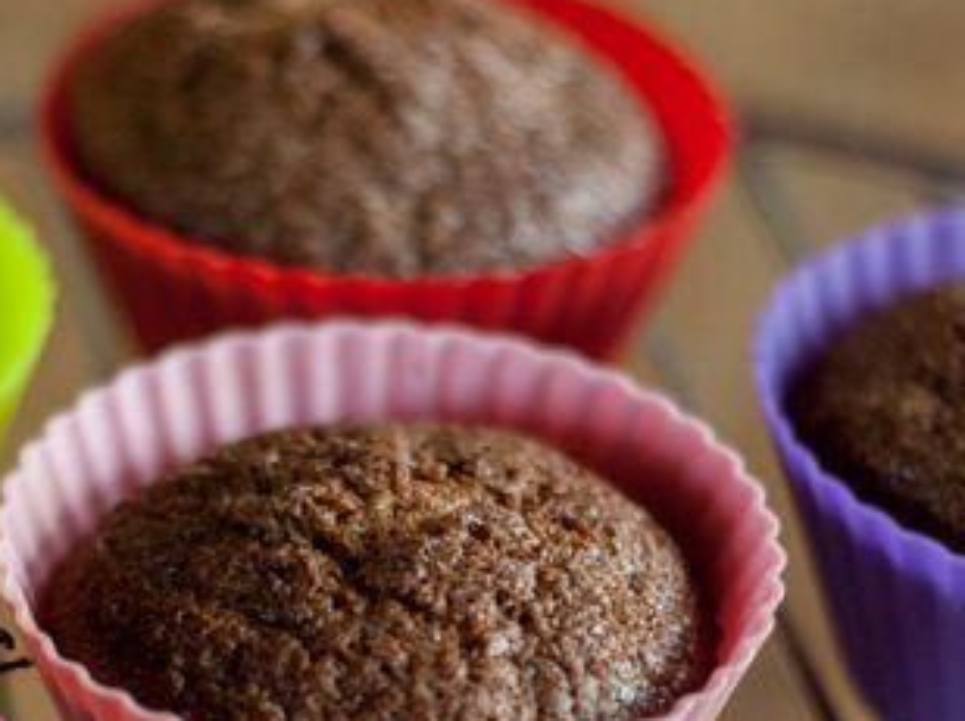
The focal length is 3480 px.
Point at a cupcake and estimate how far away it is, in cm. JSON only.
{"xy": [382, 632], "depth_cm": 30.2}
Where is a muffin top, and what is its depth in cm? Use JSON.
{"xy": [385, 594], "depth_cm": 30.5}
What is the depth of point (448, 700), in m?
0.298
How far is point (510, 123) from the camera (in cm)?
36.7
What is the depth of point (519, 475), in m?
0.318
